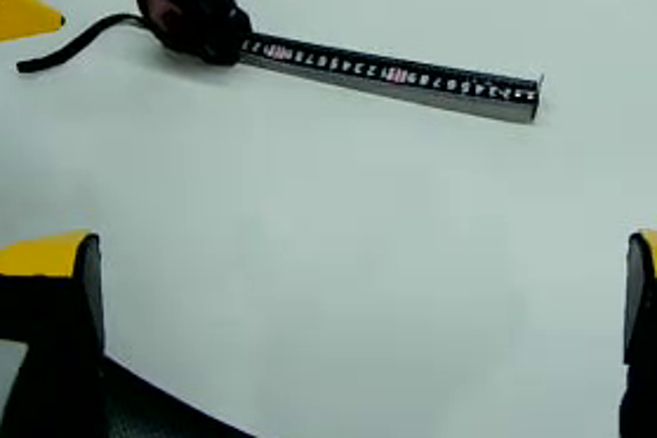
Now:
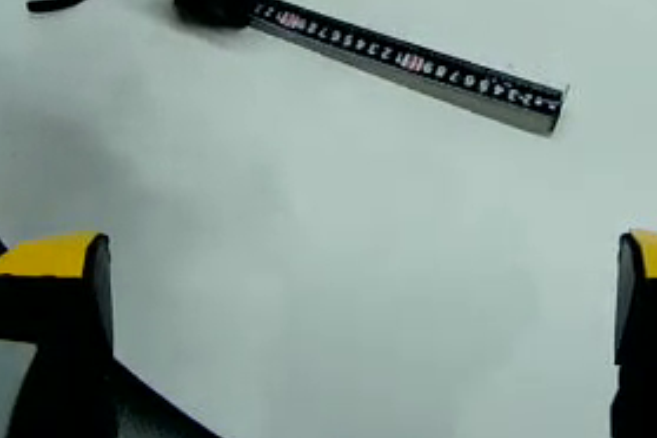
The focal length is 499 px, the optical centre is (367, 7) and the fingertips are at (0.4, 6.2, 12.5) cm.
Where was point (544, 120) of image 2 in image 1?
[525, 110]
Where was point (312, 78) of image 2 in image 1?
[302, 103]
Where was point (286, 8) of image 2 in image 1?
[271, 41]
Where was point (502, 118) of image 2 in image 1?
[485, 114]
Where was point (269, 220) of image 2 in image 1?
[264, 237]
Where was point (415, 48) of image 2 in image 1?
[398, 62]
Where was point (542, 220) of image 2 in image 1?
[536, 204]
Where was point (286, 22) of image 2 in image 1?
[273, 54]
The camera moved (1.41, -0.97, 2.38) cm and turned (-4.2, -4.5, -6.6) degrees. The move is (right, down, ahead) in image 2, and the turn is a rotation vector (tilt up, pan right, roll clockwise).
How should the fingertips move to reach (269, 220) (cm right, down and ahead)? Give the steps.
Same point in image 1: (264, 237)
Lens distortion: too large to triangulate
Estimated depth ~ 27.1 cm
Right of the camera ~ -5.7 cm
Down from the camera ~ 12.5 cm
From the fingertips = (right, down, depth) - fingertips = (-5.7, 12.5, 27.1) - (0.4, 6.2, 12.5) = (-6.1, 6.3, 14.6) cm
Between the fingers? no
